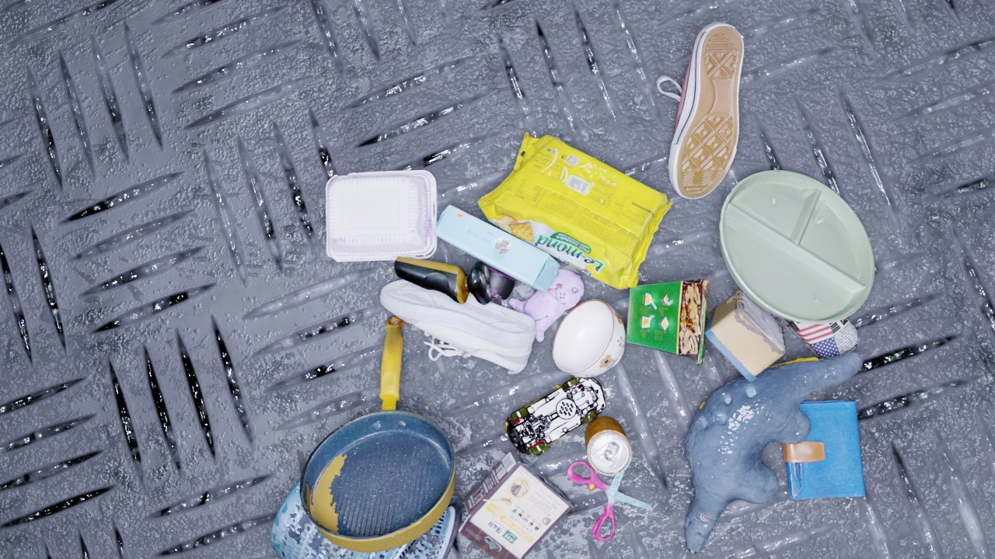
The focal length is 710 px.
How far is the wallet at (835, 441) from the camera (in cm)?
98.8
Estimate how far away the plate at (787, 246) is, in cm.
97.5
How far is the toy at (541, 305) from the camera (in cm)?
104.2
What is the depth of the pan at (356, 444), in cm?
96.1
